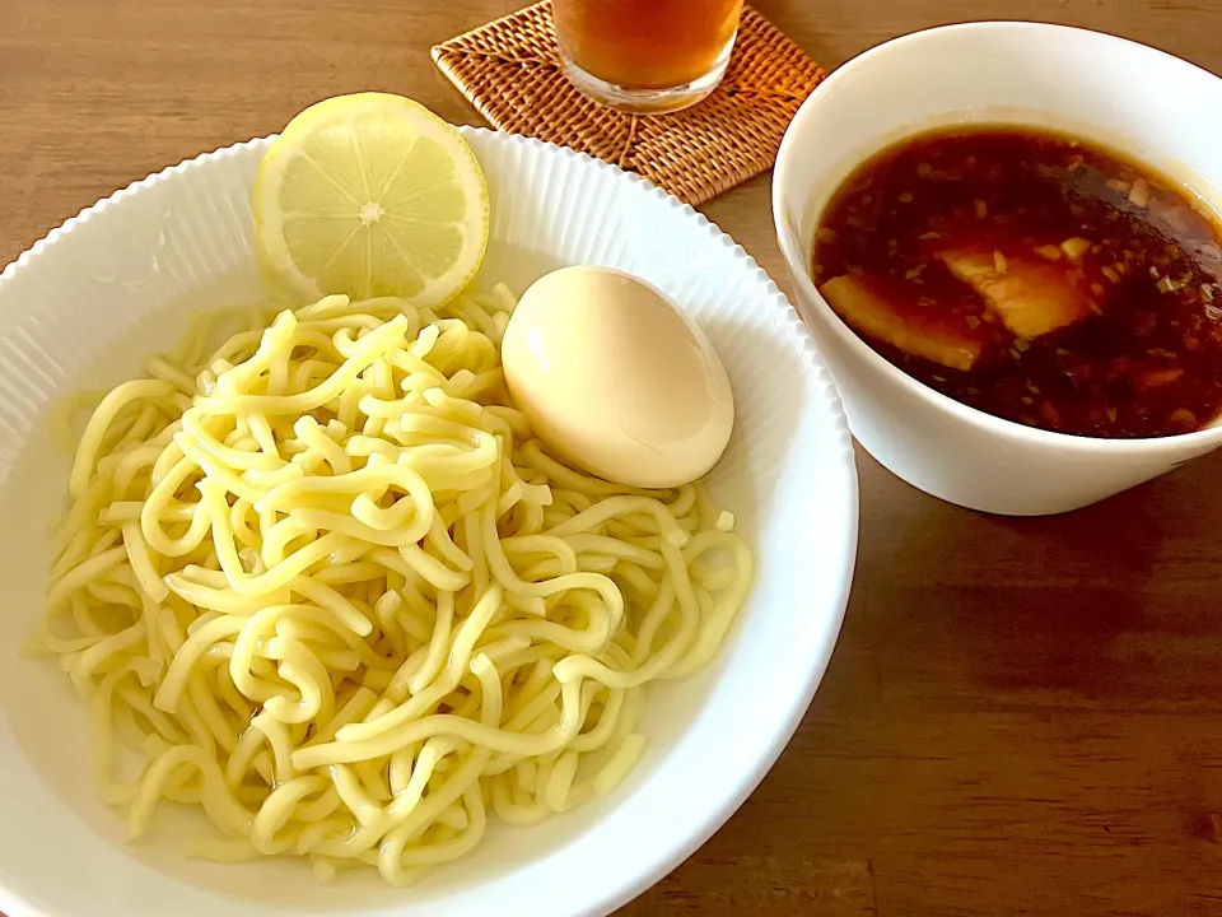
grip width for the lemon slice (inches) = 2.1
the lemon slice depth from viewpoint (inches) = 14.8
